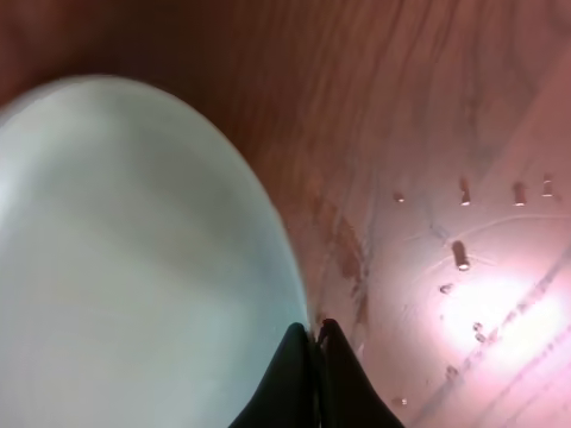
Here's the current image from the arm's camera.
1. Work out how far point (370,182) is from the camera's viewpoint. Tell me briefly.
Depth: 15.1 centimetres.
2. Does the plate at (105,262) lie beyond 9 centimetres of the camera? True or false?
true
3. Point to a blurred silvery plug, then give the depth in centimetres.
The camera can't see the blurred silvery plug from here.
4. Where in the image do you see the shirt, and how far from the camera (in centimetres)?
I can't see the shirt here.
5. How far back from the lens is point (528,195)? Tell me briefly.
It's about 14.5 centimetres away.
